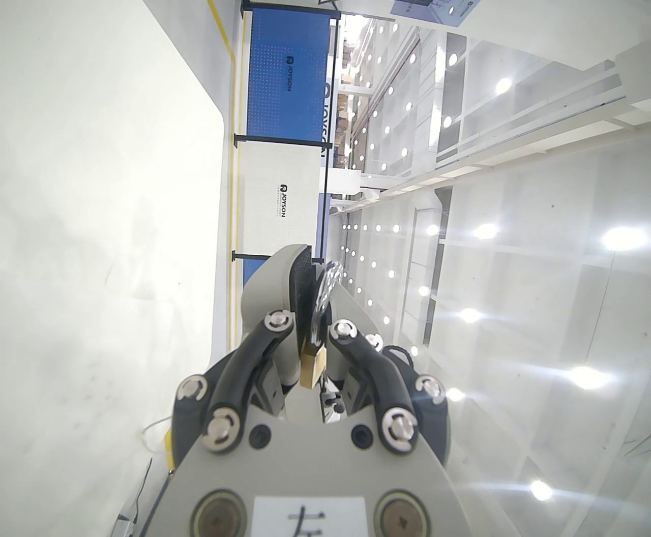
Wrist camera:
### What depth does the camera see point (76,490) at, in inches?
8.0

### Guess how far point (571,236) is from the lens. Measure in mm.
3907

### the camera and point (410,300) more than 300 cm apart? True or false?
true

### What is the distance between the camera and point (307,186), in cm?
288.9

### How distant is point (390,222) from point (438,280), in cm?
263.2

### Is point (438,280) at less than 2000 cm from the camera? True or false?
true

